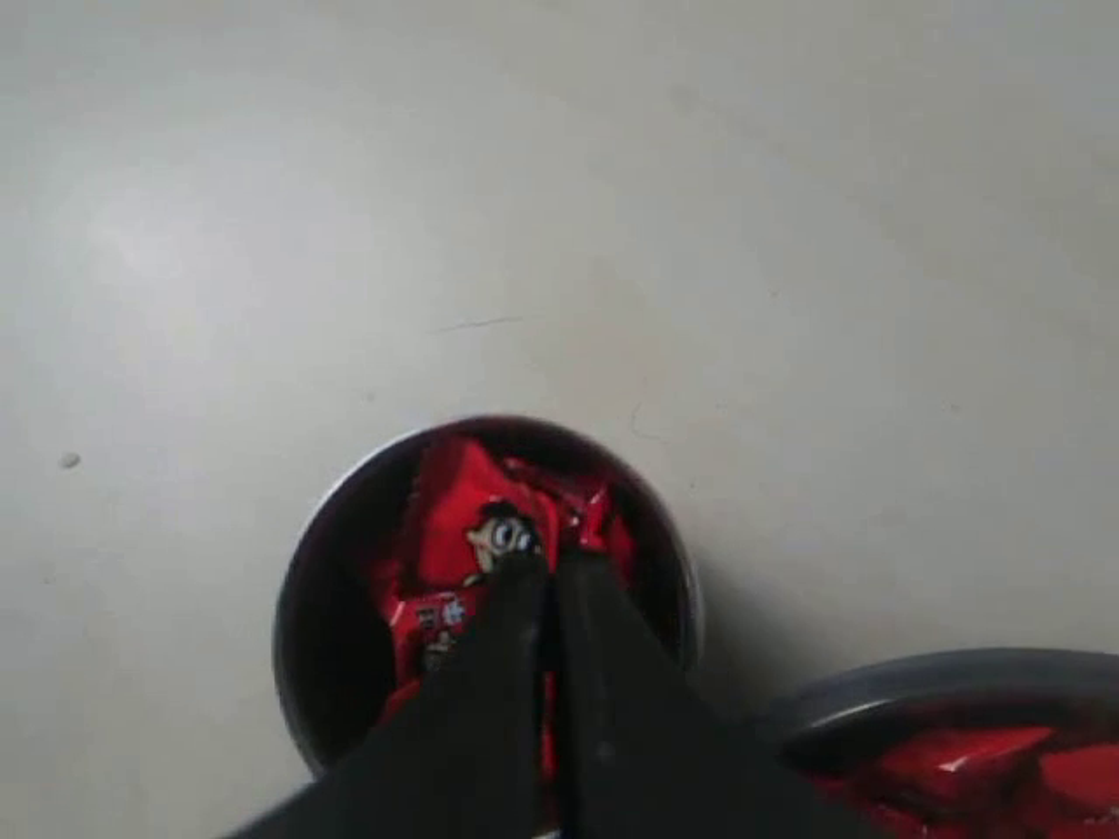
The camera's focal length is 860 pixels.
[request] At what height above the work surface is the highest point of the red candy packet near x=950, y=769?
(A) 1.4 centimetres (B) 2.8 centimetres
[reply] B
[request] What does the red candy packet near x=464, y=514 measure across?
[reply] 2.5 centimetres
